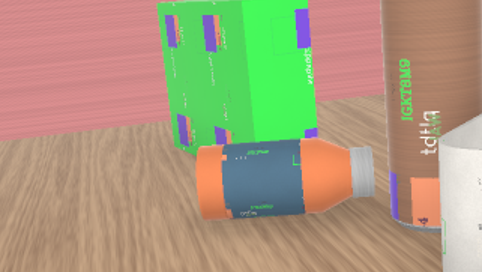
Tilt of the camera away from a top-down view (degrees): 79°
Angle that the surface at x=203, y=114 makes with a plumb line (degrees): 0°
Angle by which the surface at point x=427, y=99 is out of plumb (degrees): 0°
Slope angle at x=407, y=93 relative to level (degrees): 90°
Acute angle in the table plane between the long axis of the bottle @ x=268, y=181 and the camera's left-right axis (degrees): 6°
